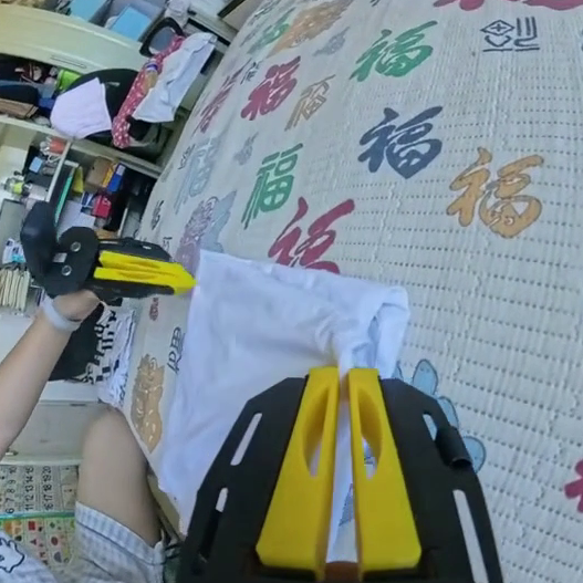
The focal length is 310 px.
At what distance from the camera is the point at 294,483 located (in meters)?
0.07

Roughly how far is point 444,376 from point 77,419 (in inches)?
139.88

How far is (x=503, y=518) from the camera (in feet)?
0.39

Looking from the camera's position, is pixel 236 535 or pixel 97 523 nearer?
pixel 236 535

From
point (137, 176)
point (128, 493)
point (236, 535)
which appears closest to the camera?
point (236, 535)

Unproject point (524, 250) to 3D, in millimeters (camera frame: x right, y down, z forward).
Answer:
(143, -34, 162)

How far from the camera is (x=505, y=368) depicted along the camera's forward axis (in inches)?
5.97

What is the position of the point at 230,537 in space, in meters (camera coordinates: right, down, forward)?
(-0.016, 0.052, 0.053)

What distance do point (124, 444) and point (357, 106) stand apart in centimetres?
78.2

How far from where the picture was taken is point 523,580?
0.302 ft

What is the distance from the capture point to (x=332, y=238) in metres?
0.29

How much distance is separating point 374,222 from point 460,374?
14.2cm

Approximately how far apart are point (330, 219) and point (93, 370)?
2.245 feet

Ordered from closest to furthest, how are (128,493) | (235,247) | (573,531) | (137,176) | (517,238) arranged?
(573,531)
(517,238)
(235,247)
(128,493)
(137,176)

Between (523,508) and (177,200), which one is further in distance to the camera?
(177,200)

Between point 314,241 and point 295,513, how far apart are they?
267mm

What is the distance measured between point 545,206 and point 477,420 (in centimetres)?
14.8

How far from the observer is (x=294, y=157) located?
37.7 centimetres

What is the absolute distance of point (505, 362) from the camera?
15.3 cm

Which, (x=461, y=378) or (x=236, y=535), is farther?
(x=461, y=378)

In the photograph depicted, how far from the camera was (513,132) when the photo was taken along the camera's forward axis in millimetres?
187

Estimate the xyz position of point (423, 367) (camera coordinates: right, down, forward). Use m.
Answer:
(0.088, 0.049, 0.191)

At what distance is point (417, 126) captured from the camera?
0.829ft
